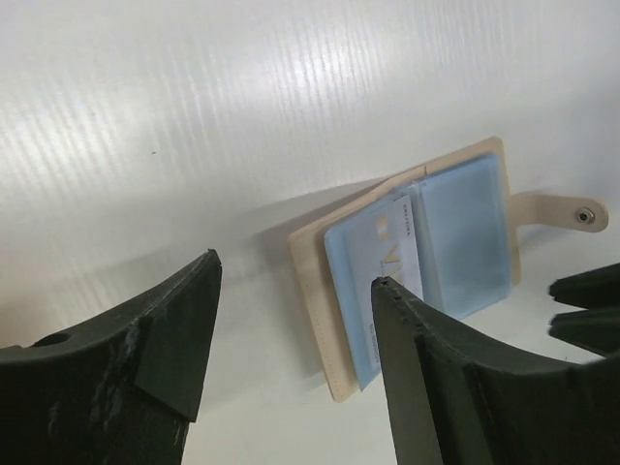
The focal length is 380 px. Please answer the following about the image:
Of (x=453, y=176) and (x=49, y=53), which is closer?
(x=49, y=53)

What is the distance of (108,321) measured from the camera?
95 millimetres

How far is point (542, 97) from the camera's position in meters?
0.235

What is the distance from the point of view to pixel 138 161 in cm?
16.8

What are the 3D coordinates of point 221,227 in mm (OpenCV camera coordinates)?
(-45, -5, 187)

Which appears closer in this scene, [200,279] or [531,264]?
[200,279]

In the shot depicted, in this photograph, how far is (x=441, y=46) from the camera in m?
0.204

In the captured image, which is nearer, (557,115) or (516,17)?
(516,17)

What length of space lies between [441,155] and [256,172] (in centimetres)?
10.9

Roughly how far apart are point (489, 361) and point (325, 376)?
0.168m

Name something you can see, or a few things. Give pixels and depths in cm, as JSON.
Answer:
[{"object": "card holder", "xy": [467, 232], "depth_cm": 23.5}]

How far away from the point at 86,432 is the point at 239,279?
135 mm

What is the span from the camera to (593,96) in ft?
0.815

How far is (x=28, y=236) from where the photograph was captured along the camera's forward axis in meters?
0.161

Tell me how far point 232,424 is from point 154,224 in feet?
0.405

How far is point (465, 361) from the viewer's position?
0.066 meters

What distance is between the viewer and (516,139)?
0.772 feet

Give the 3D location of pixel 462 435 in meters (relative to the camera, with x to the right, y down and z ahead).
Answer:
(0.026, 0.034, 0.065)
